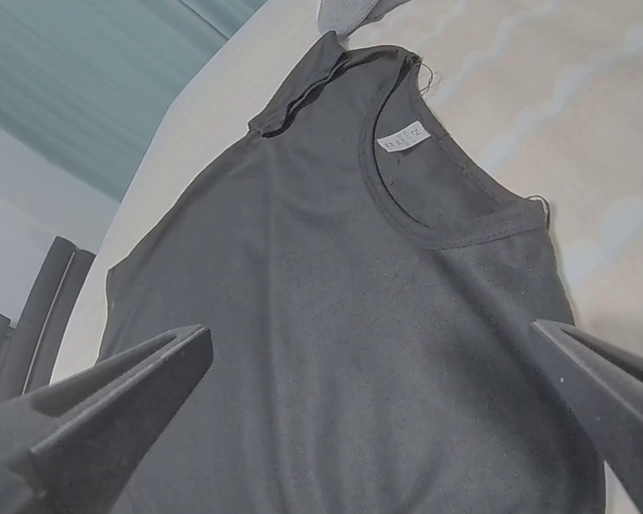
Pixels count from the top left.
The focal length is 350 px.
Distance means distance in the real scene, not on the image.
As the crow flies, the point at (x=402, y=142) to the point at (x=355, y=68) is 148mm.
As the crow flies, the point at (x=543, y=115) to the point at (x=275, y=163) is 249mm.
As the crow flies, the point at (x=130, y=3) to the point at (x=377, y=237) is 1883mm.
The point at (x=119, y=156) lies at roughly 2142mm from the camera.
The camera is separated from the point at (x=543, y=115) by 150mm.
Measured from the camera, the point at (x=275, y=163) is 337mm away.
